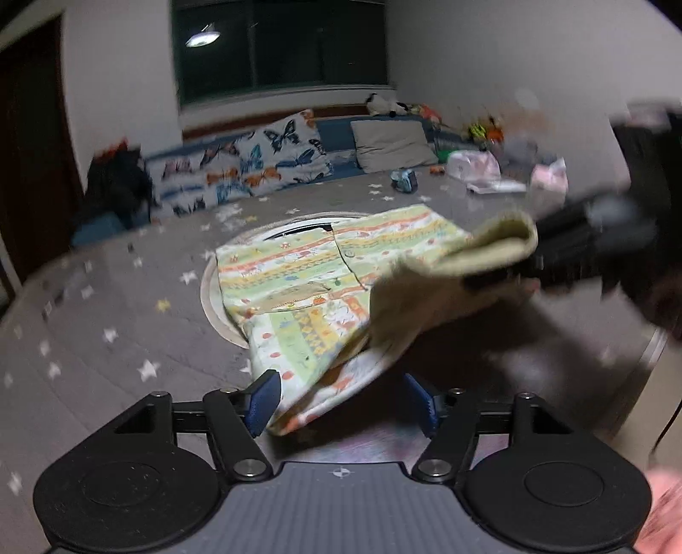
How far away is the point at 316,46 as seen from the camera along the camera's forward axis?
2294mm

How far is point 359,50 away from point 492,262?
338.8cm

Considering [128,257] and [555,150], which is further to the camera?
[555,150]

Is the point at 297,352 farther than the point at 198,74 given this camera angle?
No

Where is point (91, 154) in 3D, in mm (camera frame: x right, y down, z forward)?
(-1687, -972, 1433)

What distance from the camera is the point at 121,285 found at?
1.252ft

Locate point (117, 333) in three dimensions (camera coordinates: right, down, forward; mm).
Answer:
(-260, 39, 295)

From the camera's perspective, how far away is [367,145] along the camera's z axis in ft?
6.837

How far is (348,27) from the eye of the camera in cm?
227.8

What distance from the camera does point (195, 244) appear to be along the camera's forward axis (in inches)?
18.26

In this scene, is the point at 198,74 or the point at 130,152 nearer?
the point at 130,152

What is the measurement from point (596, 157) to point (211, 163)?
235.8 centimetres

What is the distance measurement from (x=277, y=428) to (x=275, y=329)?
10.0cm

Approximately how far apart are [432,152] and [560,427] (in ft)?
8.018

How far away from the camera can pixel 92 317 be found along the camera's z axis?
1.056ft

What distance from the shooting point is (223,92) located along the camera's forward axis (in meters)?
2.194

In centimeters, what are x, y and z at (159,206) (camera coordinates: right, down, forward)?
(-107.5, -54.8, 156.0)

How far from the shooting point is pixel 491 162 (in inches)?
26.93

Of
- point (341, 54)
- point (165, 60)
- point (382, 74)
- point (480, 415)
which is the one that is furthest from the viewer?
point (382, 74)

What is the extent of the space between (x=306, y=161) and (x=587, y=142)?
1824 mm

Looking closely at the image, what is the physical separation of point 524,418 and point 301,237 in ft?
1.370

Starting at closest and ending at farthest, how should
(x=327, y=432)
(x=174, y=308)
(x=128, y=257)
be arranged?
(x=327, y=432) → (x=174, y=308) → (x=128, y=257)

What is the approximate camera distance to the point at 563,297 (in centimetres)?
30.9
